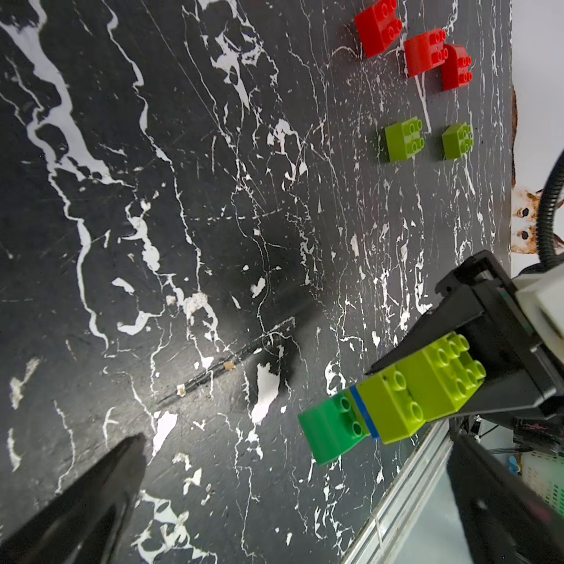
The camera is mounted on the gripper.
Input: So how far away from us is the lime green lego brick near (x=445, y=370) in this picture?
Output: 16.6 centimeters.
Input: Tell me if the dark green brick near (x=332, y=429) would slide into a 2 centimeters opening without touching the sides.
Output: No.
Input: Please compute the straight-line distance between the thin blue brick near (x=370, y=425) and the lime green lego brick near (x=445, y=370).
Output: 4.9 centimeters.
